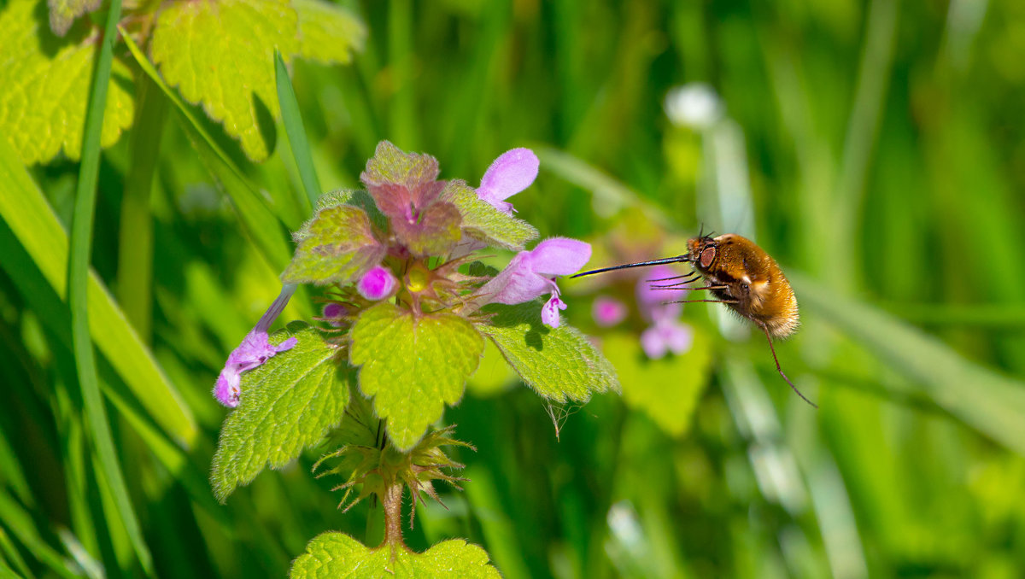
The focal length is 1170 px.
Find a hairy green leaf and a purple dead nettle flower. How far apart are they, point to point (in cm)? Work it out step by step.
Hairy green leaf: pixel (280, 410), depth ≈ 9.7 cm
Purple dead nettle flower: pixel (252, 352), depth ≈ 9.7 cm
Offset in the image plane ≈ 0.5 cm
Depth offset = 9.7 − 9.7 = 0.0 cm
Distance = √(offset in the image plane² + depth offset²) = √(0.5² + 0.0²) = 0.5 cm
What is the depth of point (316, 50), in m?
0.130
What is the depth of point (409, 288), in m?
0.101
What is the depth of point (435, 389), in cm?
9.5
